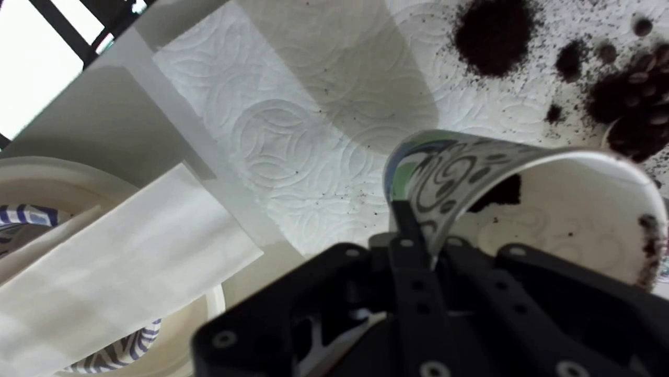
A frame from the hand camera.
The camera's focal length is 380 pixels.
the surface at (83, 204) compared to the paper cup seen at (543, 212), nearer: The paper cup seen at (543, 212).
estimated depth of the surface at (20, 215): 244 mm.
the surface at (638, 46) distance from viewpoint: 222 mm.
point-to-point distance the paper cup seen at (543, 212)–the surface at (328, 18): 155 mm.
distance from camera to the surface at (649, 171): 255 mm.
